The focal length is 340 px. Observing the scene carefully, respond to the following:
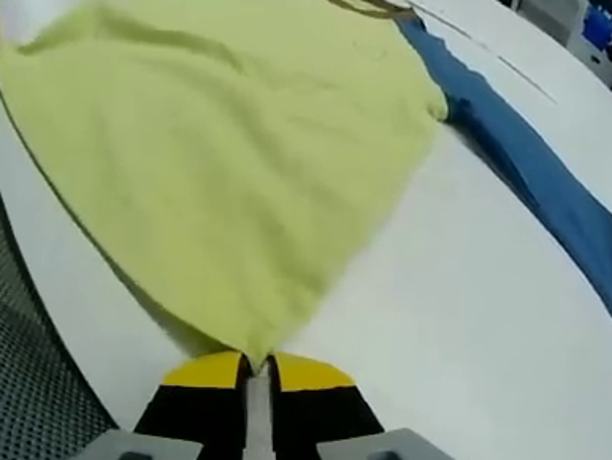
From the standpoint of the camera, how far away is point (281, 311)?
140 mm

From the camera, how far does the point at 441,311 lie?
16.0 cm

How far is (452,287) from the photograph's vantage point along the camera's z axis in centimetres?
16.8

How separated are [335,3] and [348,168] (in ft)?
0.935

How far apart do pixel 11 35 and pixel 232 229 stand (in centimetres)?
39.8

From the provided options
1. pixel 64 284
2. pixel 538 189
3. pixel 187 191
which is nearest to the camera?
pixel 64 284

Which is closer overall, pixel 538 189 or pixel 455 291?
pixel 455 291

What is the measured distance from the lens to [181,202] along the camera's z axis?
161 millimetres

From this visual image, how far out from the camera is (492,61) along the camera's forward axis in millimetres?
371

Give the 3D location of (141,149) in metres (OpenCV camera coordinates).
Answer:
(-0.095, -0.046, 0.174)

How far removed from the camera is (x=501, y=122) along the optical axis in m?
0.255

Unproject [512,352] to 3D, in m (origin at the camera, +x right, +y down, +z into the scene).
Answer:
(0.118, 0.070, 0.153)

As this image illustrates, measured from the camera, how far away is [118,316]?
0.127 m

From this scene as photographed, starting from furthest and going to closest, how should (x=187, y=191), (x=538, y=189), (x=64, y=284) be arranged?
(x=538, y=189) > (x=187, y=191) > (x=64, y=284)

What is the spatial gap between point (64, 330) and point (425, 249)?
7.32 inches

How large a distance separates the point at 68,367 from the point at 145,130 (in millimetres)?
144

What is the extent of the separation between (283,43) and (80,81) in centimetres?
17.6

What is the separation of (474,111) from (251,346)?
24.0cm

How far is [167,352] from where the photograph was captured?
12.4cm

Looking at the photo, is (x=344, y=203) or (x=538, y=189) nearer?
(x=344, y=203)

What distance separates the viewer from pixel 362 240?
6.54 inches

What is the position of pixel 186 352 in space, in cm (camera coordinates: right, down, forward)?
(-4.8, 5.2, 12.7)
